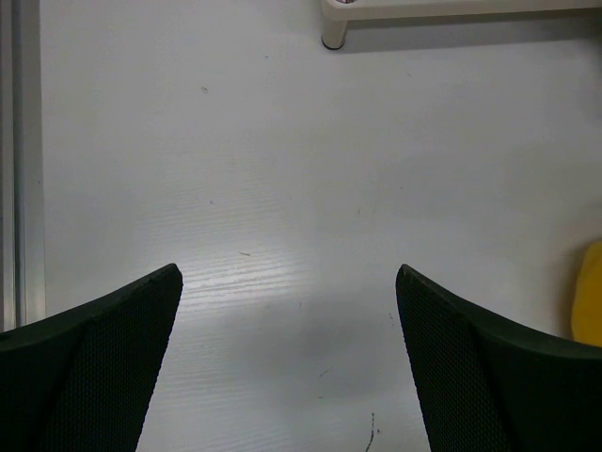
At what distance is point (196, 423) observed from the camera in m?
0.309

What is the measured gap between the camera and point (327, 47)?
38.8 cm

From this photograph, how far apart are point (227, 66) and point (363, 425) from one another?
0.364m

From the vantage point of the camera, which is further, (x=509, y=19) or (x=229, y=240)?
(x=509, y=19)

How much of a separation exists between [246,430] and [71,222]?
24.0 cm

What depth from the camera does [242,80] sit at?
14.64 inches

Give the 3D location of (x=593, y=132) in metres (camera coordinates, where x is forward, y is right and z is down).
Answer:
(0.402, 0.321, -0.107)

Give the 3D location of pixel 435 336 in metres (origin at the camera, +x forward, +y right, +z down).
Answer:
(0.104, 0.038, 0.030)

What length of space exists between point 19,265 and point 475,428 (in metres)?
0.376

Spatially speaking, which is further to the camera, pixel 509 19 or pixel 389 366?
pixel 509 19

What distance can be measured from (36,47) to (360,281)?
15.40 inches

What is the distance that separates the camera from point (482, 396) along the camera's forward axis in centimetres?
7.7

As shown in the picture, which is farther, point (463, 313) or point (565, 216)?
point (565, 216)

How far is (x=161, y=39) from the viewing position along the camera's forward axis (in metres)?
0.372

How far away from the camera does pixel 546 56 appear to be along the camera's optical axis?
415 millimetres

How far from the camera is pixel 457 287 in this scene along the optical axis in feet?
1.160

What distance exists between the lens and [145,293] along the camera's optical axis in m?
0.116
